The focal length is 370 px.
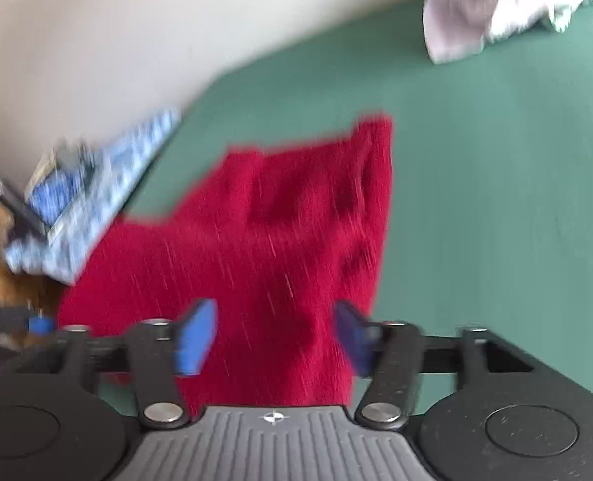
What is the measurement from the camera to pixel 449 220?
10.09 inches

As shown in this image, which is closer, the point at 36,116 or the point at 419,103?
the point at 419,103

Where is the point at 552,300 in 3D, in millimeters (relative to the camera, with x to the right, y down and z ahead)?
(153, 38, 184)

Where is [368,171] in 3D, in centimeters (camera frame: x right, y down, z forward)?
(6.0, -5.6, 30.4)

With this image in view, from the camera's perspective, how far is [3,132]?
1.032 metres

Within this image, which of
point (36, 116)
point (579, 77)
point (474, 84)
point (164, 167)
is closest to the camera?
point (579, 77)

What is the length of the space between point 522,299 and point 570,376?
0.192ft

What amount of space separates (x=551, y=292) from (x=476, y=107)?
7.61 inches

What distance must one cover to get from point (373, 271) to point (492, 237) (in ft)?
0.284

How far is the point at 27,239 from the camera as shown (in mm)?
778

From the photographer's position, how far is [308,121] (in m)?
0.428

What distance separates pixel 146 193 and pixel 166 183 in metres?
0.041

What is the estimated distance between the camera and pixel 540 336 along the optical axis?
6.99 inches

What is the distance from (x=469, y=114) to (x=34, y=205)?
3.199 ft

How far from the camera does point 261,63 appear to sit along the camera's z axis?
637mm

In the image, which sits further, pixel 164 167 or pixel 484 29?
pixel 164 167

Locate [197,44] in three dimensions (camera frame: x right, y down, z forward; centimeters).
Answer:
(-20.4, -40.9, 69.0)

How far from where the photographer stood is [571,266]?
0.614 ft

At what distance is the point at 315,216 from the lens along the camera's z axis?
0.306m

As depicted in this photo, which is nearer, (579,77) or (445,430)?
(445,430)

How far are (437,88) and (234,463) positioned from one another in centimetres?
38.6

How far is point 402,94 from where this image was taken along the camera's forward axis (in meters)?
0.370

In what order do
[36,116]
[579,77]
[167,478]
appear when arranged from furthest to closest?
[36,116]
[579,77]
[167,478]
